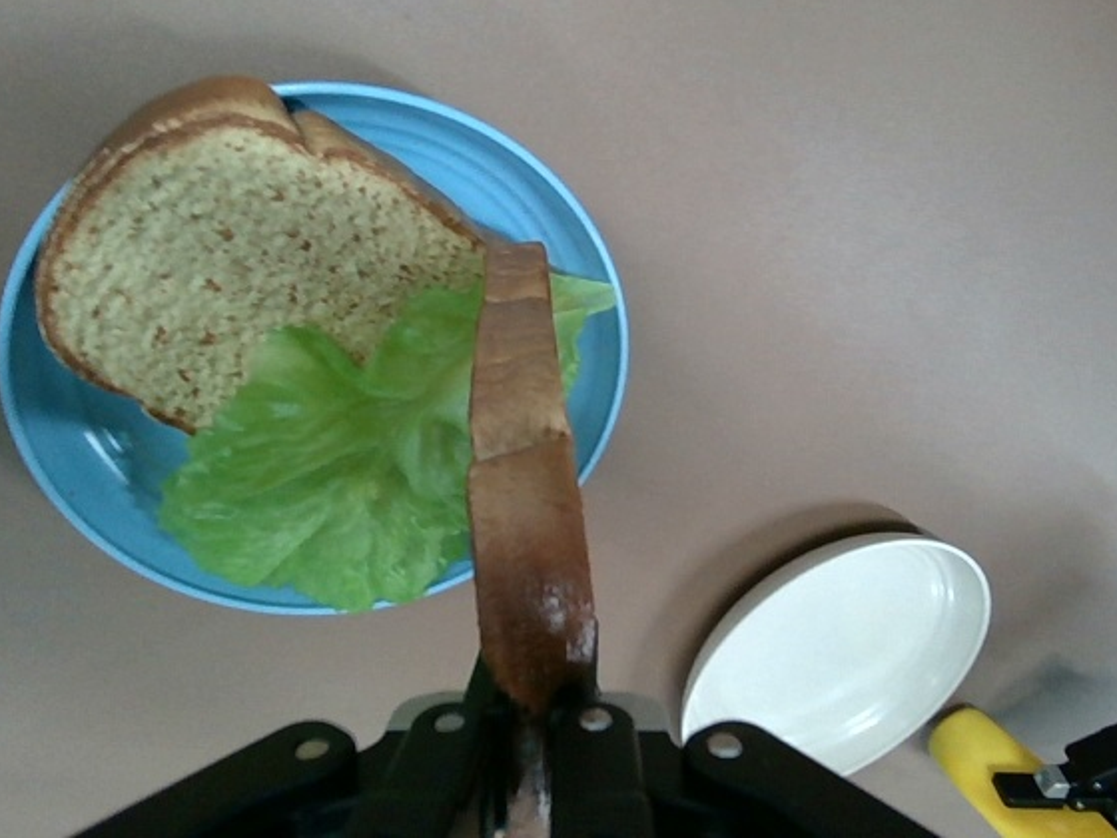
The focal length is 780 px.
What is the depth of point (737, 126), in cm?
29.0
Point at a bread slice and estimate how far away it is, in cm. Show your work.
Pixel: (226, 220)
Edge pixels: (81, 171), (371, 350)
Span in the image = √((371 - 81)² + (350 - 171)²) = 341 px
Actual span ≈ 9.3 cm
Depth = focal length × actual span / span in the image = 780 × 9.3 / 341 = 21.3 cm
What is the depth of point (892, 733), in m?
0.50
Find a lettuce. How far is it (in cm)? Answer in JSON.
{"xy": [324, 487], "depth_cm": 26.6}
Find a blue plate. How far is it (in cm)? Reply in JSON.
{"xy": [100, 459], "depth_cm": 25.8}
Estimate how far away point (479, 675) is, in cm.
13.5
